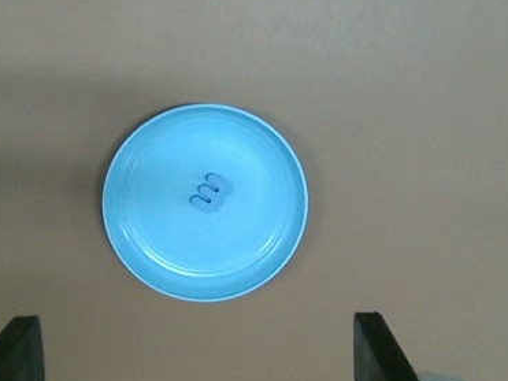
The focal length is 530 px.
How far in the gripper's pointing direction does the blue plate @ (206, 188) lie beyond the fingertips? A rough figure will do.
36cm in the pointing direction.
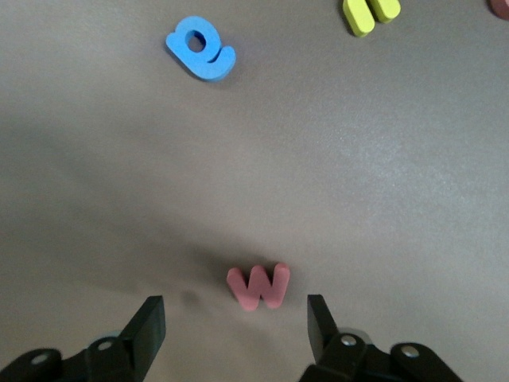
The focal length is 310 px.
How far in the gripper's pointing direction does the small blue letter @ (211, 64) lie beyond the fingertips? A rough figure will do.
1cm in the pointing direction.
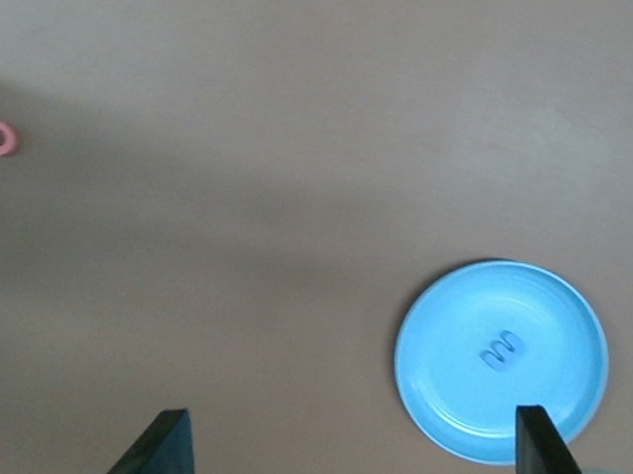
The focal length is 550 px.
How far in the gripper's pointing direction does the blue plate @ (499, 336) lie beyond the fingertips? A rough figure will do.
36cm in the pointing direction.
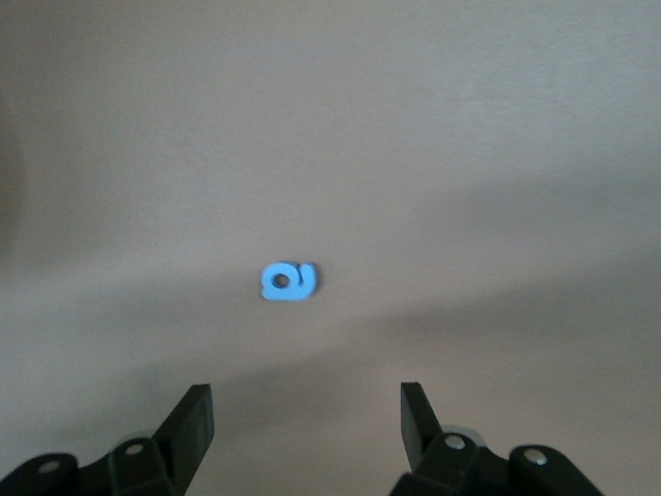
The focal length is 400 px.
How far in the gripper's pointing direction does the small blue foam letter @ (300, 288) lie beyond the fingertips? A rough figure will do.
9cm in the pointing direction.
